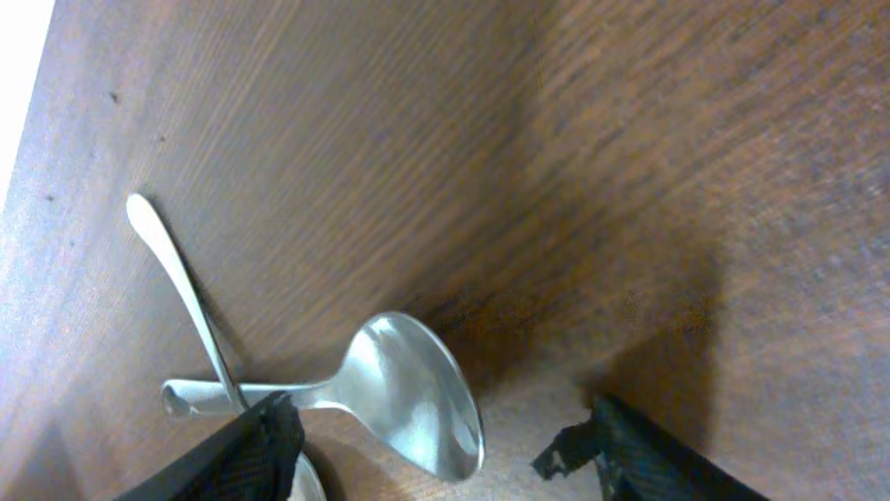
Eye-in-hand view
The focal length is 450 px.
Relative to the gripper, the spoon located at column 397, row 384 is on the left.
The left/right displacement of the thin metal handle located at column 146, row 221 relative to the tool tip is 131mm to the left.
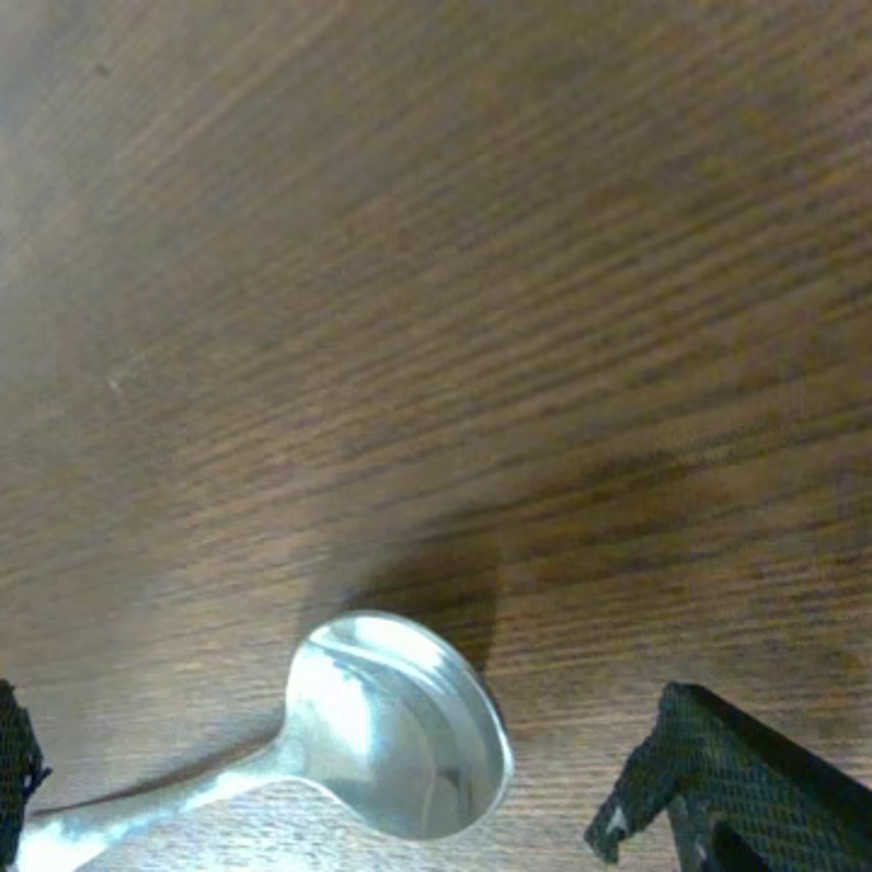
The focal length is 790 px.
The left/right displacement of the spoon relative to the tool tip is 10mm to the right.
